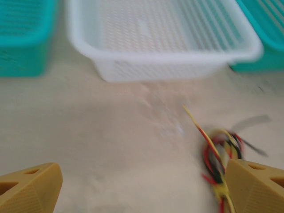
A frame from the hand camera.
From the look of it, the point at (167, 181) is 23.9 cm from the camera.
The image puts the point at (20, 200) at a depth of 6.5 cm.
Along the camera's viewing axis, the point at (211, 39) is 31.9 cm out.
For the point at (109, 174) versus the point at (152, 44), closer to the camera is the point at (109, 174).
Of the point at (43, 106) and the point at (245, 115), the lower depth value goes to the point at (43, 106).
